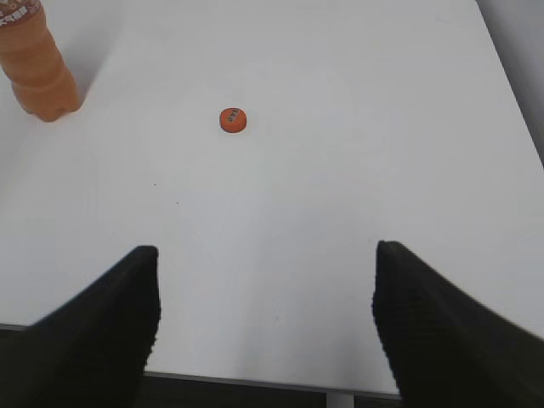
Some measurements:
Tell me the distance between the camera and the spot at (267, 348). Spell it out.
Thirteen inches

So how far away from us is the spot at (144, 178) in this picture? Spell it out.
Sixteen inches

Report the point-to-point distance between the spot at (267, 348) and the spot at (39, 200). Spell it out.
Ten inches

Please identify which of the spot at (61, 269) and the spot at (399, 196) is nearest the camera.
The spot at (61, 269)

